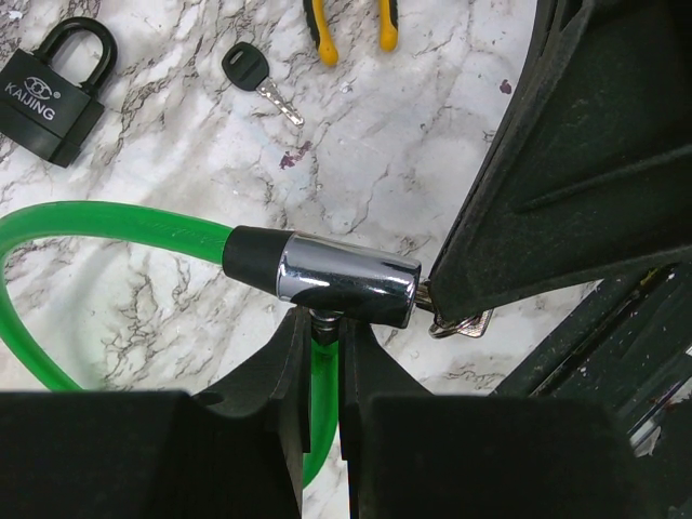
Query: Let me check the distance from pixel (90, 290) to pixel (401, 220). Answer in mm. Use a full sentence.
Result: The segment joining pixel (90, 290) and pixel (401, 220) has a length of 213mm.
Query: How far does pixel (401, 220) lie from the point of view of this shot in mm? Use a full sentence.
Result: Seen from the camera, pixel (401, 220) lies at a depth of 282mm.
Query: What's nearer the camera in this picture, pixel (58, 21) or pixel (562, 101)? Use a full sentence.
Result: Out of pixel (58, 21) and pixel (562, 101), closest to the camera is pixel (562, 101).
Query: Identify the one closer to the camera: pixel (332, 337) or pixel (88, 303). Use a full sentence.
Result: Looking at pixel (332, 337) and pixel (88, 303), what sits nearer the lens is pixel (332, 337).
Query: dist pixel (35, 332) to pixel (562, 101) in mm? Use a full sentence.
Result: The distance separating pixel (35, 332) and pixel (562, 101) is roughly 331mm.
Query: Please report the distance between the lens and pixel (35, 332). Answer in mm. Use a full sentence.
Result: From where the picture was taken, pixel (35, 332) is about 283mm away.
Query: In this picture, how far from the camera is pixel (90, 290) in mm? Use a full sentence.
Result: The estimated depth of pixel (90, 290) from the camera is 281mm.
